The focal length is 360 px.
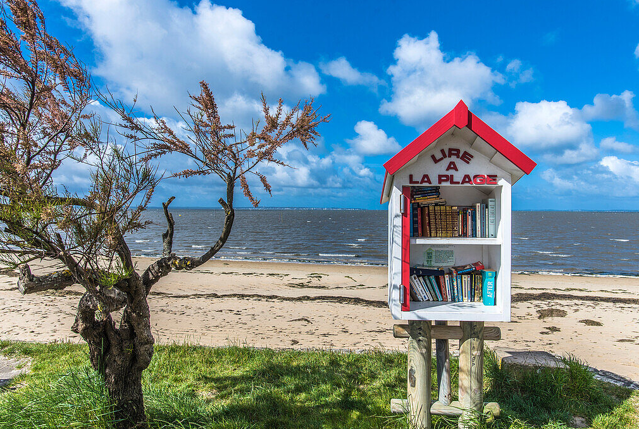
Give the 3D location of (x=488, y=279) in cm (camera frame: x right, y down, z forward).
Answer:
(174, 67, 361)

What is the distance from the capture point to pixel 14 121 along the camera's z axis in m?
2.91

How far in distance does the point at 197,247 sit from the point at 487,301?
1207 inches

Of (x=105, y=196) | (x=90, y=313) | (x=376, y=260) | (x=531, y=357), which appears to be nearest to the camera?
(x=105, y=196)

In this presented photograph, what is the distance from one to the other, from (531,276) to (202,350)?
54.6 ft

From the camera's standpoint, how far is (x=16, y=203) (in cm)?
241

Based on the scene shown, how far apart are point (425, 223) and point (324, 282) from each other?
40.8 feet

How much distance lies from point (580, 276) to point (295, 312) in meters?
15.8

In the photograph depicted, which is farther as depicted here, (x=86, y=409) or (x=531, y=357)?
(x=531, y=357)

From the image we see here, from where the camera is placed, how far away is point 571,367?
4.64 m

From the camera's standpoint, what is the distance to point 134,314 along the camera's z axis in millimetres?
3360

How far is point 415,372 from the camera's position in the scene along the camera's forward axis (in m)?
3.60

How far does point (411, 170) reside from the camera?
11.5 ft

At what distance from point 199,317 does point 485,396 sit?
296 inches

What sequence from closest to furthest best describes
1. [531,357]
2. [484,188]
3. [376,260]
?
[484,188] < [531,357] < [376,260]

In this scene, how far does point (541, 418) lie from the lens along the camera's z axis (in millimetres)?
3967

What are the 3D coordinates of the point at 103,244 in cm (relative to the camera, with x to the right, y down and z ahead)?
(-156, 22, 260)

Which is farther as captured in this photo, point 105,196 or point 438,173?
point 438,173

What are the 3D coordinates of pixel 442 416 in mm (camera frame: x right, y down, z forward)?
(1328, 2180, 3771)

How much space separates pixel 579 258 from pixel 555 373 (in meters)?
25.2

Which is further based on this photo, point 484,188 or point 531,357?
point 531,357

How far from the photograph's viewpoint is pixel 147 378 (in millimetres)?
5009

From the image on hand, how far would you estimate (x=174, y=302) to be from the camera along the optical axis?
1164 cm
